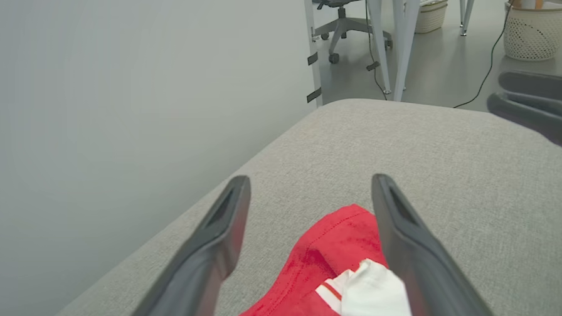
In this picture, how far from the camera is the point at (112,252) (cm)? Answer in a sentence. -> In this image, the depth of the point at (112,252) is roughly 50.0 centimetres.
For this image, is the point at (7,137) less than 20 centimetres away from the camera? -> No.
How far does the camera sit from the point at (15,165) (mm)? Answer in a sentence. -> Looking through the camera, the point at (15,165) is about 379 millimetres away.
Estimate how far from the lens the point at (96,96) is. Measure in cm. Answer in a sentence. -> The distance between the lens and the point at (96,96) is 42.7 centimetres.
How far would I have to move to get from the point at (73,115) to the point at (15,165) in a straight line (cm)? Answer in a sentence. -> distance from the point at (73,115) to the point at (15,165) is roughly 8.8 centimetres
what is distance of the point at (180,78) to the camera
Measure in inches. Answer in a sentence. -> The estimated depth of the point at (180,78) from the camera is 20.2 inches.
